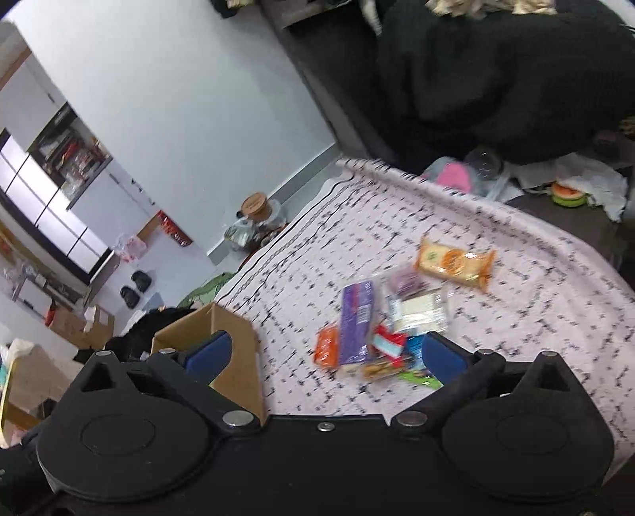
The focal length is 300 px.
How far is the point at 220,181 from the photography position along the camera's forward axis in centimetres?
134.1

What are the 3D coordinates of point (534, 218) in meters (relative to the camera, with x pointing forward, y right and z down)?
(0.327, 0.283, -0.058)

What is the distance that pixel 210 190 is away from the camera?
52.63 inches

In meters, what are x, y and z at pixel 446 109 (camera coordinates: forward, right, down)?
(0.317, 0.152, -0.191)

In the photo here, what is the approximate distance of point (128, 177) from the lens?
6.489 ft

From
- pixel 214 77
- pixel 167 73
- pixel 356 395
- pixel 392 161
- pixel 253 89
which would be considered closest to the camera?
pixel 356 395

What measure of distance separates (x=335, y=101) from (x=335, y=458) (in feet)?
1.506

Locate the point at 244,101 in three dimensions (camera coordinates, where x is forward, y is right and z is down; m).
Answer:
(1.204, -0.380, -0.746)

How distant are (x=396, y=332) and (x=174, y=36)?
138.3 centimetres

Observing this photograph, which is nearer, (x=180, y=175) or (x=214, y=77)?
(x=214, y=77)

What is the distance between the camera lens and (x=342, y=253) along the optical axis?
1.491 ft

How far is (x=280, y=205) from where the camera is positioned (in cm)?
140.9

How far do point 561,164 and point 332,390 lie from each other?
0.463 m

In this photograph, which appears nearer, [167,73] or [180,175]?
[167,73]

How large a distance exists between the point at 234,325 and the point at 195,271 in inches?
51.44

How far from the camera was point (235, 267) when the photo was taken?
1.389 m

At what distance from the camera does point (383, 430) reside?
0.054m

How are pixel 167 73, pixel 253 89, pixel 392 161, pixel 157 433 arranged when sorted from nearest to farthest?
pixel 157 433 → pixel 392 161 → pixel 167 73 → pixel 253 89

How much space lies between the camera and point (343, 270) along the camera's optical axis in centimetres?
42.9

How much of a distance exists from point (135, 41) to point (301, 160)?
106.4 cm

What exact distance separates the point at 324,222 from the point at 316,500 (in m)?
0.487

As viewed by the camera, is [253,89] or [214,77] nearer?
[214,77]

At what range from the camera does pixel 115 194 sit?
1.971 meters
